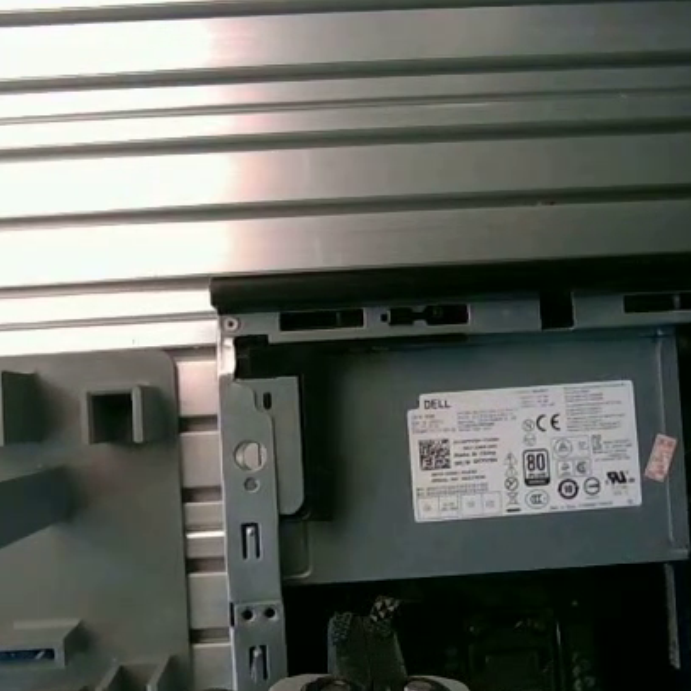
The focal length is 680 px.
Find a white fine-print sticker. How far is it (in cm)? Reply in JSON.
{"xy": [554, 449], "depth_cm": 22.5}
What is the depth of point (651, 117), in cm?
39.1
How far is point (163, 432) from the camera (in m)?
0.374
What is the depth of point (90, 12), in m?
0.387
